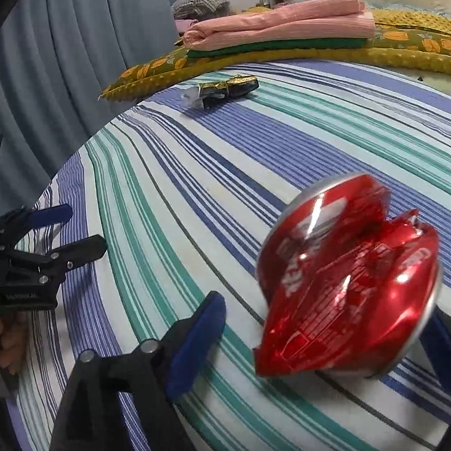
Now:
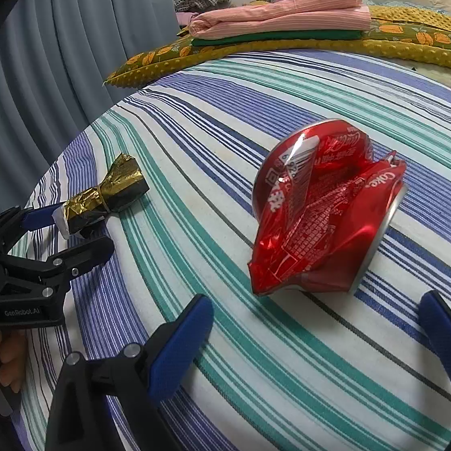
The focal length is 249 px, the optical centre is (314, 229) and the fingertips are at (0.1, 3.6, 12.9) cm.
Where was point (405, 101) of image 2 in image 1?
[415, 120]
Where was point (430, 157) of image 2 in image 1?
[443, 191]
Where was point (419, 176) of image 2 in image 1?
[434, 218]
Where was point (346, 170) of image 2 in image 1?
[362, 228]
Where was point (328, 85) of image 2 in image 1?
[331, 102]
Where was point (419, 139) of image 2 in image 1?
[432, 169]
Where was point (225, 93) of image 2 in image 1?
[220, 113]
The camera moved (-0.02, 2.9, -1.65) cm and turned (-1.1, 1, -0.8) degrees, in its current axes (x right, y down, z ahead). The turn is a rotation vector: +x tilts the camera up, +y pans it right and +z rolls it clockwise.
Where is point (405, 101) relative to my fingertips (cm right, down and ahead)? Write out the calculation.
In image 1: (415, 120)
Lens distortion: too large to triangulate
Estimated depth ~ 23.2 cm
Right of the camera ~ 9.9 cm
Down from the camera ~ -14.0 cm
From the fingertips = (right, down, depth) - fingertips = (9.9, -14.0, 23.2) - (0.1, 3.6, 12.9) = (9.8, -17.6, 10.3) cm
Would the fingertips close on that exact spot? no
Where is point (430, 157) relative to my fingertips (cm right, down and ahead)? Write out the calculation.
In image 1: (443, 191)
Lens distortion: too large to triangulate
Estimated depth ~ 17.7 cm
Right of the camera ~ 9.2 cm
Down from the camera ~ -5.8 cm
From the fingertips = (right, down, depth) - fingertips = (9.2, -5.8, 17.7) - (0.1, 3.6, 12.9) = (9.1, -9.4, 4.8) cm
Would the fingertips close on that exact spot? no
